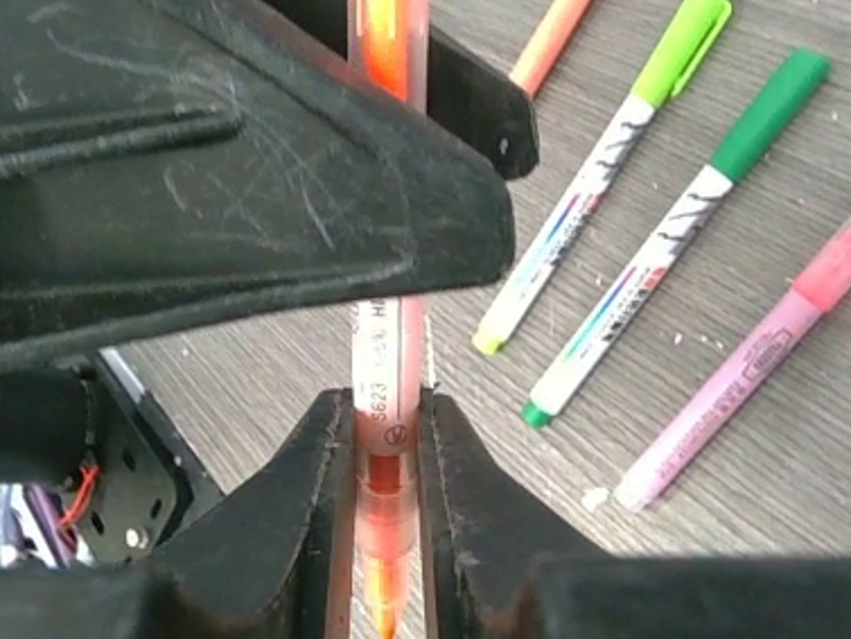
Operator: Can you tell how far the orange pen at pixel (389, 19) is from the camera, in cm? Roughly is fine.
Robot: 11 cm
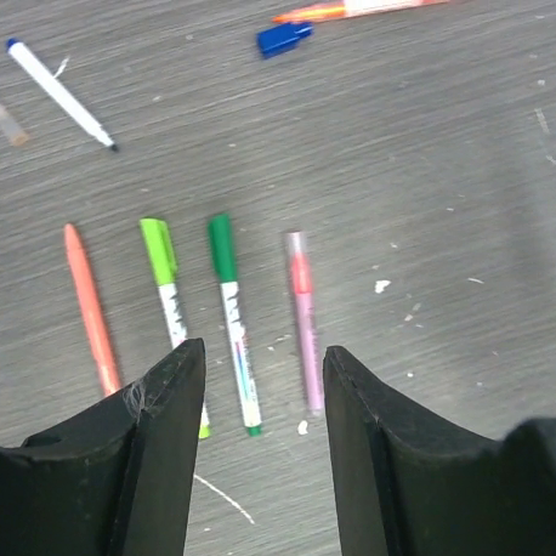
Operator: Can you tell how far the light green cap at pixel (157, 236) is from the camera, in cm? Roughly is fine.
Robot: 29 cm
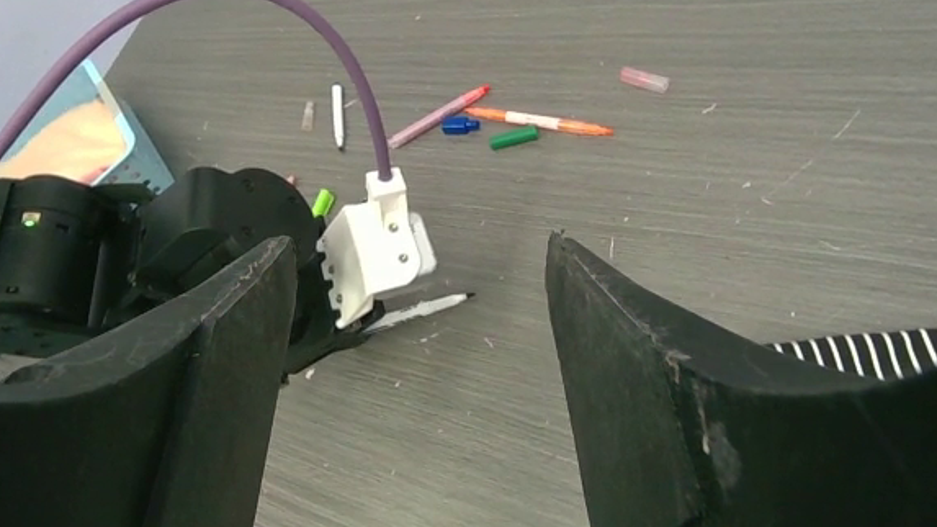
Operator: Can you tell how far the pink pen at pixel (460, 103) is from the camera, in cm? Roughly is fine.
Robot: 59 cm
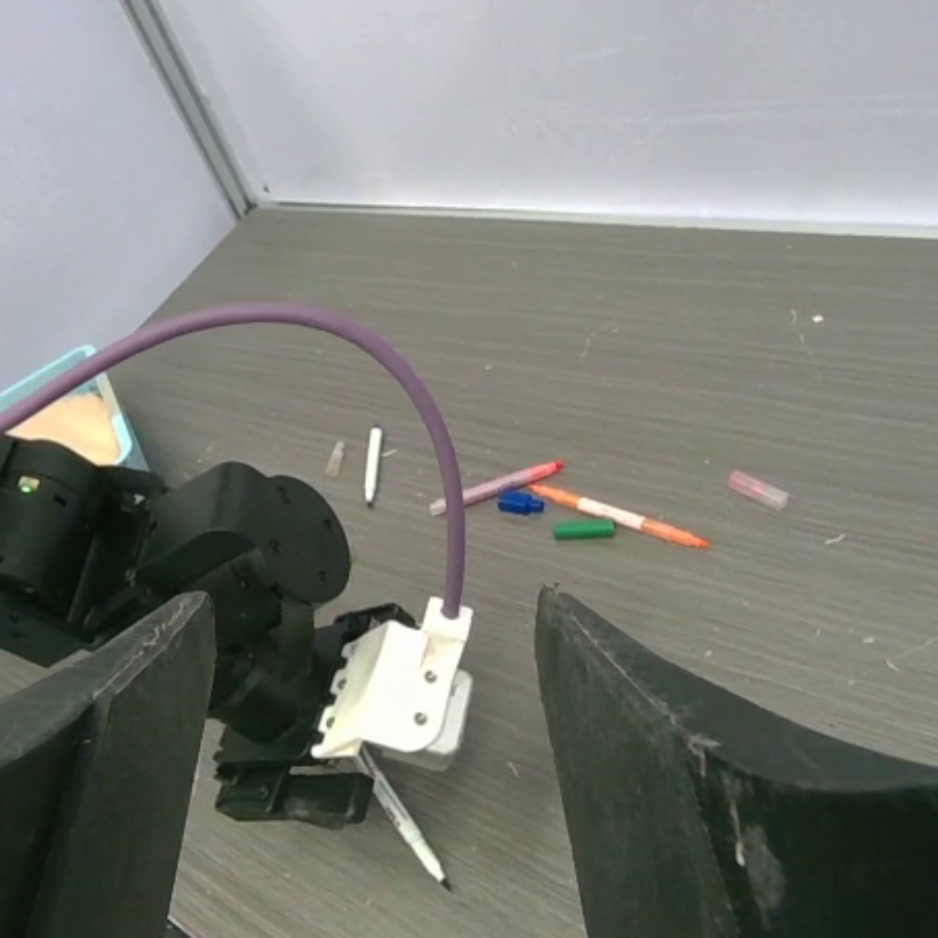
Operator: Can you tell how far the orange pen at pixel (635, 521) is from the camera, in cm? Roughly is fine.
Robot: 56 cm
